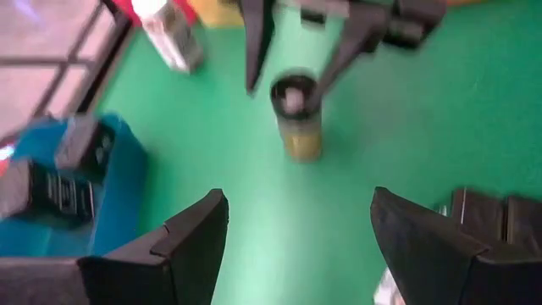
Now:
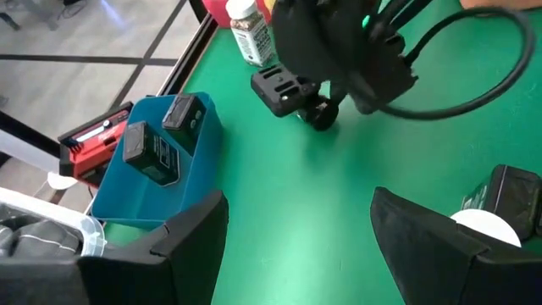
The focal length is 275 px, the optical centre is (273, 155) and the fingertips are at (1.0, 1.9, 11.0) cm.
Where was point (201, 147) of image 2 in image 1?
[114, 181]
